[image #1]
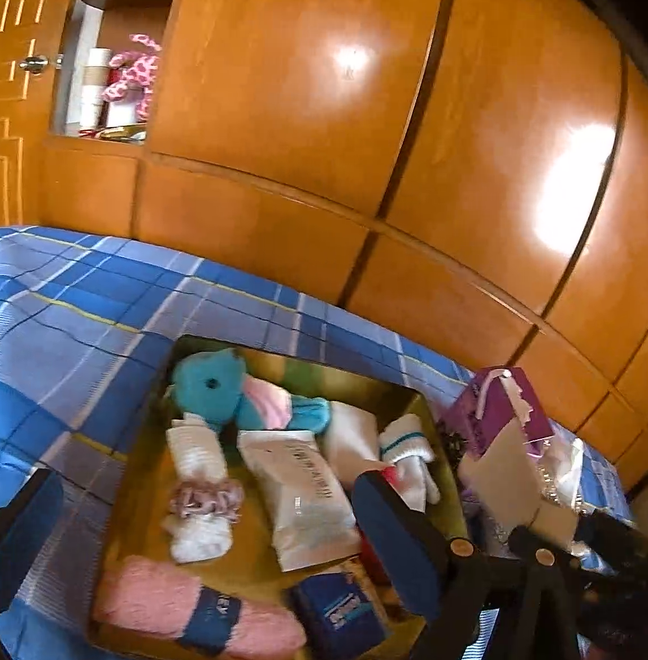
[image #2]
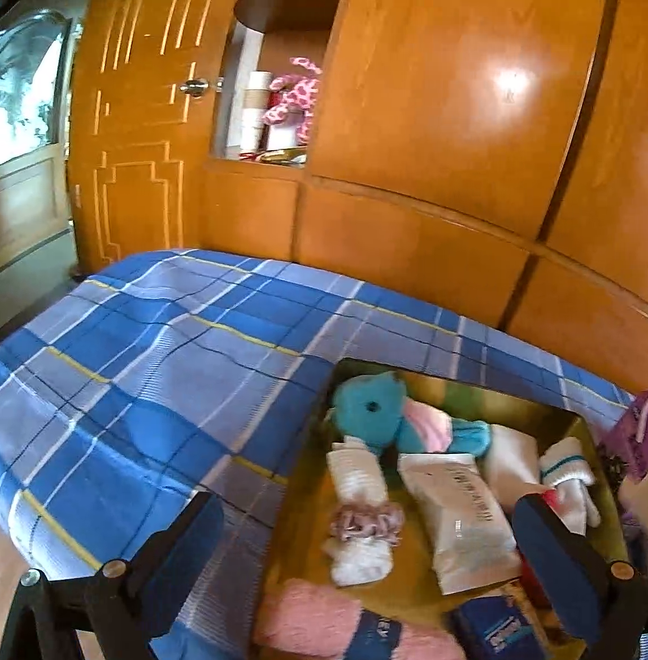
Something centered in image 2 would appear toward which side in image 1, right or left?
left
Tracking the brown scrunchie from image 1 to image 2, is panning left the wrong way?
yes
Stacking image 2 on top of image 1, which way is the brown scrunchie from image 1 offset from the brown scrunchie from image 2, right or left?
left
